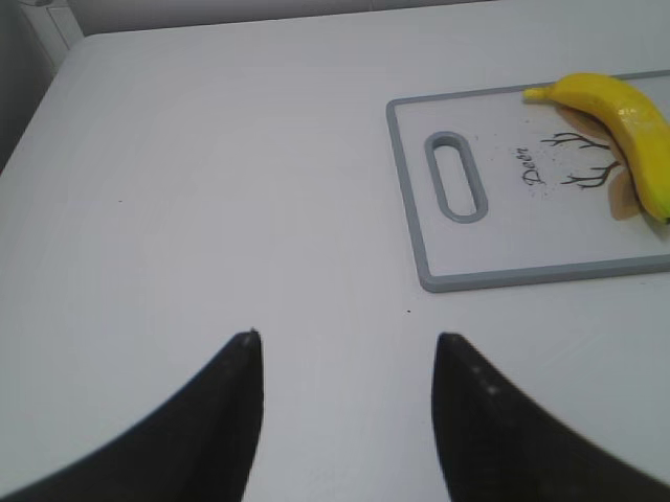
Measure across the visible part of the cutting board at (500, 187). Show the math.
True size ≈ 18.7 cm
Edges: (403, 198), (625, 174)
Size in pixels = √((625 - 403)² + (198 - 174)²) = 223 px
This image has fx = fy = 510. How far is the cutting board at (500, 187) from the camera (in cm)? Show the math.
Distance from the camera = focal length · true size / size in pixels = 510 · 18.7 / 223 = 42.8 cm
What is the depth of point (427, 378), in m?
0.349
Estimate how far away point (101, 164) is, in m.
0.514
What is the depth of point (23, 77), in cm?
64.6
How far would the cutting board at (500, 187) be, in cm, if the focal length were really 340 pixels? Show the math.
Distance from the camera = focal length · true size / size in pixels = 340 · 18.7 / 223 = 28.5 cm
